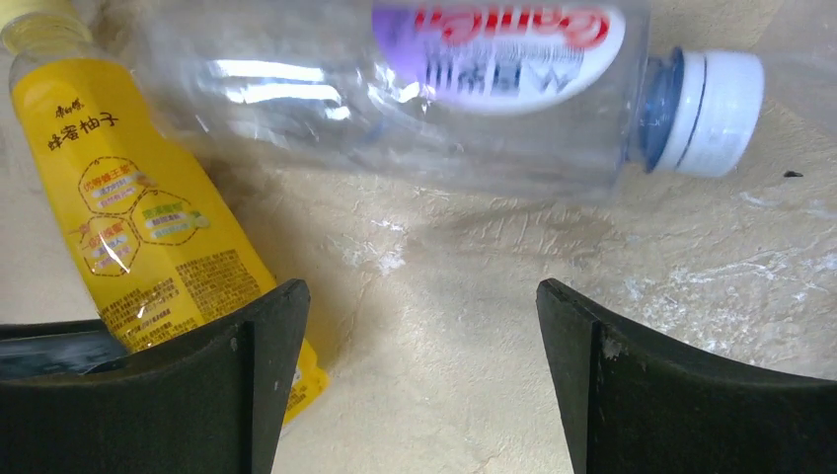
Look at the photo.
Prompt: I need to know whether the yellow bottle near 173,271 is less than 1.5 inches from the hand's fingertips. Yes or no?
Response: no

